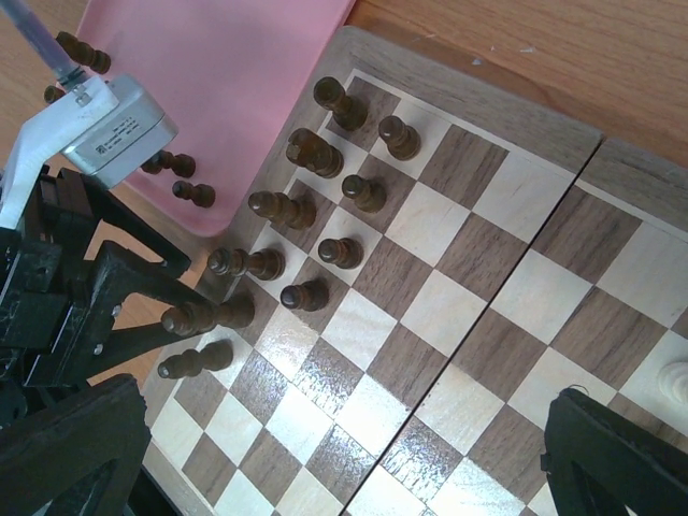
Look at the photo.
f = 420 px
gap fingertips the board at (510, 285) ... 4.5 inches
lateral and vertical gripper move to the dark pawn at (402, 139) ... right 0.9 inches and up 1.5 inches
EE-frame vertical error the pink tray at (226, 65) ... up 2.6 inches
the pink tray side-to-side offset from the fingertips ... left 3.3 inches
the dark pawn at (402, 139) forward distance from tips along the gripper's axis ... 4.6 inches
gripper approach distance the pink tray ... 9.3 inches
